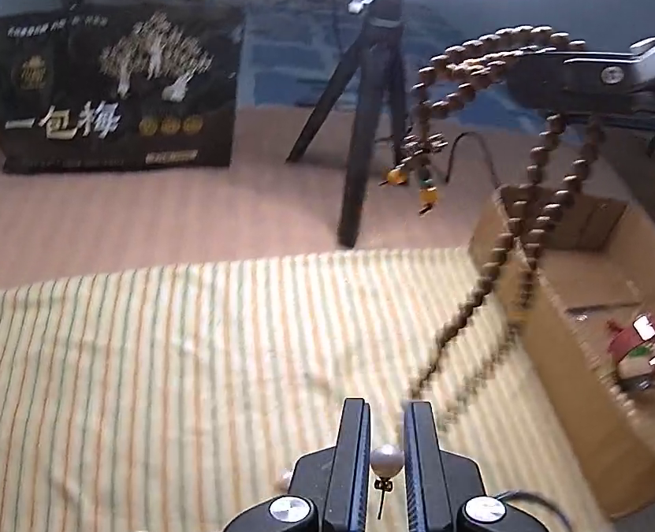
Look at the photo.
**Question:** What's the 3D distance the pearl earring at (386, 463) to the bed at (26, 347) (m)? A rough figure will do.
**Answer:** 0.25 m

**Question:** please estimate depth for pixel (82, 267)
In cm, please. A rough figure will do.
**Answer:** 32 cm

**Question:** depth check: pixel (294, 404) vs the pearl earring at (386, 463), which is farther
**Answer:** pixel (294, 404)

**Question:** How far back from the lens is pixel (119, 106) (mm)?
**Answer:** 380 mm

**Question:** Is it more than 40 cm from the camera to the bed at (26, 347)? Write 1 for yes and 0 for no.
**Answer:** 0

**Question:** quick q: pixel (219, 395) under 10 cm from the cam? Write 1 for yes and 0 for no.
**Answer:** 0

